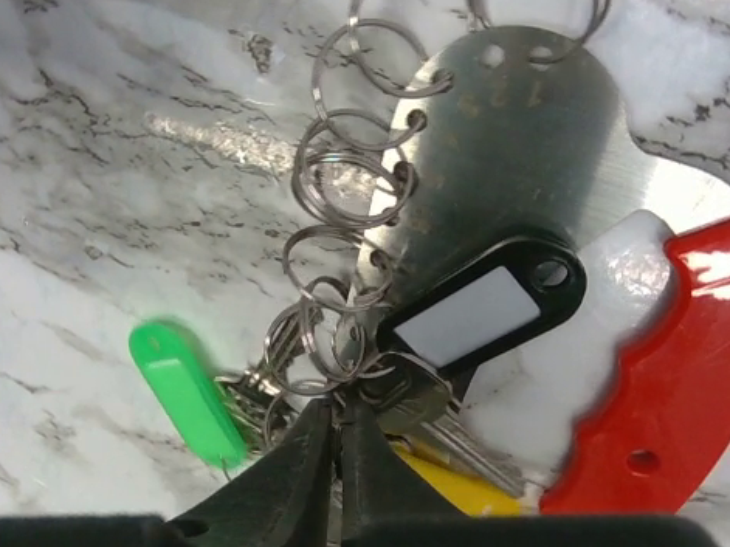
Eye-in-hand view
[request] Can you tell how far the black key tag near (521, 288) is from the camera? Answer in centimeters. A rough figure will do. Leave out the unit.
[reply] 12
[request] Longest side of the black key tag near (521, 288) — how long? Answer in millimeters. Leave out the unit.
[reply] 42
